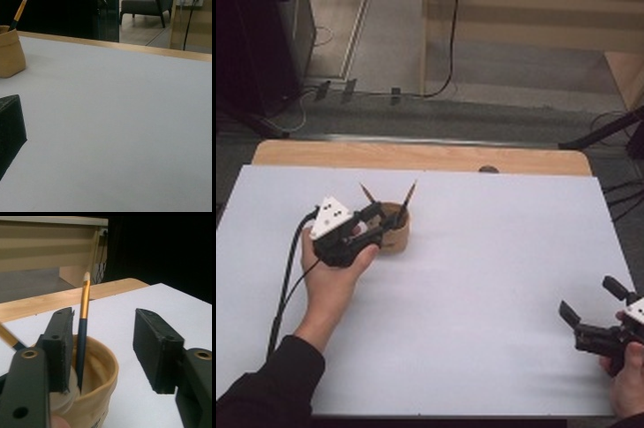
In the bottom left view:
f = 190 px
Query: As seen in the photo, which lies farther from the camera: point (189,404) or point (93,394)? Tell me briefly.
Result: Point (93,394), I'd say.
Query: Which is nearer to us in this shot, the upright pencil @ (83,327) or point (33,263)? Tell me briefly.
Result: The upright pencil @ (83,327), it seems.
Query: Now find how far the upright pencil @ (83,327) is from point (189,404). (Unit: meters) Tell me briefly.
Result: About 0.084 metres.
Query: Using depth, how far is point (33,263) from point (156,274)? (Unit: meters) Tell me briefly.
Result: Around 0.945 metres, point to point.
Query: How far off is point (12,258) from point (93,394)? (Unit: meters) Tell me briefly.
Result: Around 1.502 metres.
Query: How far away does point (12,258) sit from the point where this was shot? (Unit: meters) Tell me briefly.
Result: The camera is 1.355 metres from point (12,258).
